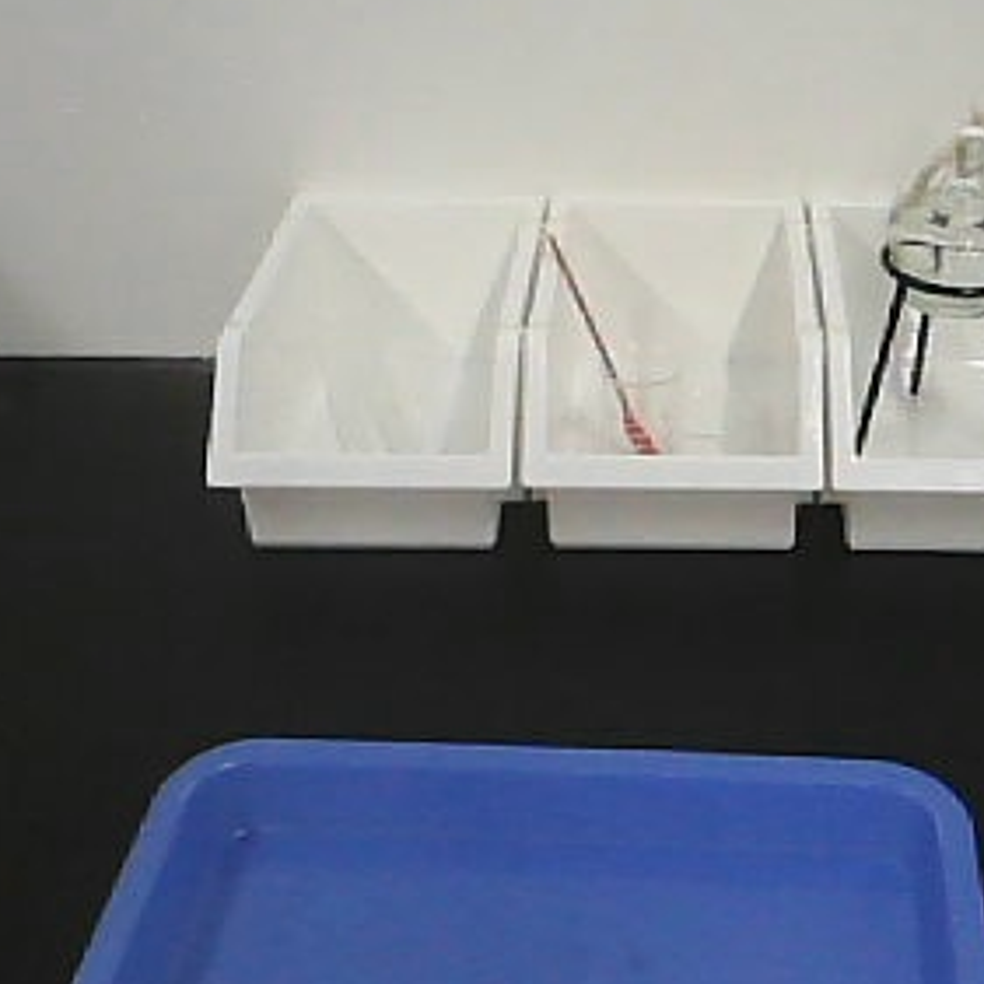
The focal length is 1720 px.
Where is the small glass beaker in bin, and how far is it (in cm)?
(646, 386), 104.4 cm
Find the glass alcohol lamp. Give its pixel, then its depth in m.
(968, 250), 0.947 m
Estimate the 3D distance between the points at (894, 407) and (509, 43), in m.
0.314
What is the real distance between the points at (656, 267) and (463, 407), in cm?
14.6
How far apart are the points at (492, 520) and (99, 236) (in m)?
0.349
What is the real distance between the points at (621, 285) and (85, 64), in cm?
34.7
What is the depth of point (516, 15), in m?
1.011
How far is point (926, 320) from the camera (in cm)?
105.7
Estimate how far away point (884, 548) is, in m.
0.900
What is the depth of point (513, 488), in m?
0.877
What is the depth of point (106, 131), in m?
1.044
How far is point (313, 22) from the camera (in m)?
1.010
